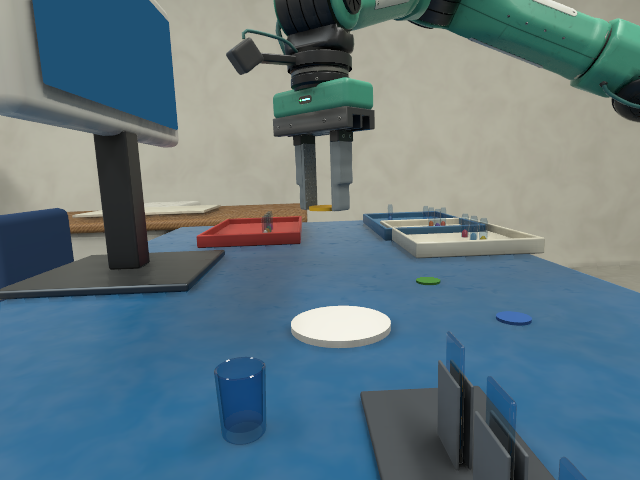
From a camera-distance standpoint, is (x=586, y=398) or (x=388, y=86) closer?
(x=586, y=398)

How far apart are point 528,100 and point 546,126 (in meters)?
0.317

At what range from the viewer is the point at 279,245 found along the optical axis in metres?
1.116

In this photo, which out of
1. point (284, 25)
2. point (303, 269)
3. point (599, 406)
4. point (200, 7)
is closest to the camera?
point (599, 406)

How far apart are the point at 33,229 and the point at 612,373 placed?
170.5 cm

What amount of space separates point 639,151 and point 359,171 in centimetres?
282.8

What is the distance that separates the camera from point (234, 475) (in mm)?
258

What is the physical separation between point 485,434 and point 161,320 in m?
0.455

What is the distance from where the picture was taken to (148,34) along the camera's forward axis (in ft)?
2.864

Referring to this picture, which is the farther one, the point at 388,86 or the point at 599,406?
the point at 388,86

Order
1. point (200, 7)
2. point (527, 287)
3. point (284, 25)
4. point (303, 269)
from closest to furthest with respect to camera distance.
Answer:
point (284, 25) < point (527, 287) < point (303, 269) < point (200, 7)

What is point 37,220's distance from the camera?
1501mm

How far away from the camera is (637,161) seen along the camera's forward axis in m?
4.163

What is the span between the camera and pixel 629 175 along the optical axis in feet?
13.722

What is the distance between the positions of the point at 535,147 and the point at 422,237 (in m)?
3.687

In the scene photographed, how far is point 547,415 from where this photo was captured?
309 mm

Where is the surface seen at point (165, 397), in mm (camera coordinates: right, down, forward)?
(-133, 135, 354)

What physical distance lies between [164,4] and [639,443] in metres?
4.515

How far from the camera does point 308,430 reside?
30.1cm

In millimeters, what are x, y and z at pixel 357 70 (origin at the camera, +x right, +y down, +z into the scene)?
(358, -1618, 3940)

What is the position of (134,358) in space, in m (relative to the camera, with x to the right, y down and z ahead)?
(-0.195, 0.125, 0.435)

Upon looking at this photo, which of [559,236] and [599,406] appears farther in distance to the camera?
[559,236]

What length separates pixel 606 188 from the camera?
13.764 feet
